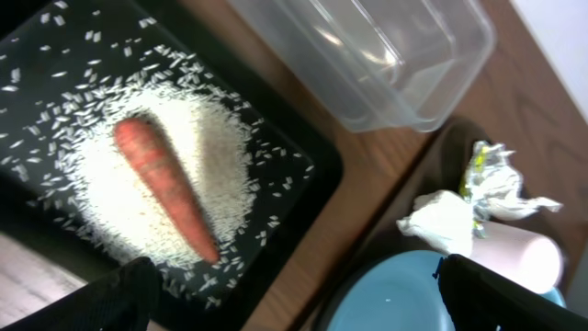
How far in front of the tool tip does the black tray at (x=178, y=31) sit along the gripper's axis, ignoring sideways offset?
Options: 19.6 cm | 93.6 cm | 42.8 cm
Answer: 19.6 cm
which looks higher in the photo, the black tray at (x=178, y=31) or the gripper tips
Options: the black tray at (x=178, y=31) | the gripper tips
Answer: the black tray at (x=178, y=31)
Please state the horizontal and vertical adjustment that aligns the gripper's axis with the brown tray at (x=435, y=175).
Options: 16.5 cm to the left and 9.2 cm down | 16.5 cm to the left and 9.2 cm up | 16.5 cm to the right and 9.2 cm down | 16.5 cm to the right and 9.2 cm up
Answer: 16.5 cm to the right and 9.2 cm down
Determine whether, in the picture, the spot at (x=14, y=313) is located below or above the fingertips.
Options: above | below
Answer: below
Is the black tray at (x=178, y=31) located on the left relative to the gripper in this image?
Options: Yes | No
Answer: Yes
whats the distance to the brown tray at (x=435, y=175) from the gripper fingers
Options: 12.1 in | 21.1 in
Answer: 12.1 in
